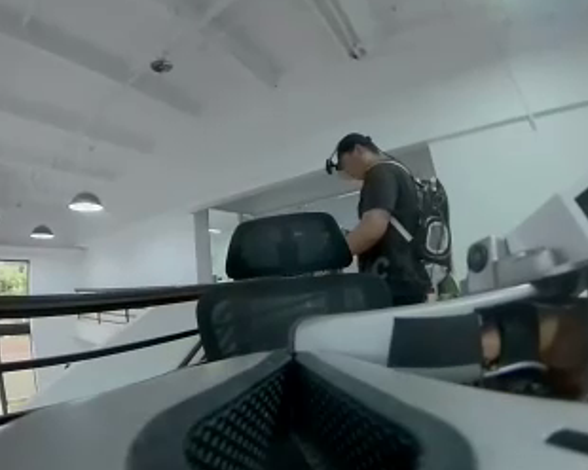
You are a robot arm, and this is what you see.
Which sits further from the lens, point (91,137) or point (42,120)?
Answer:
point (91,137)
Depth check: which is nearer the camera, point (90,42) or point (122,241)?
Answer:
point (90,42)
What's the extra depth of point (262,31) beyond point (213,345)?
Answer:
1.98 meters
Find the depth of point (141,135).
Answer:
4.41 meters
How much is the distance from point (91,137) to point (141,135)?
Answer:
0.85 meters
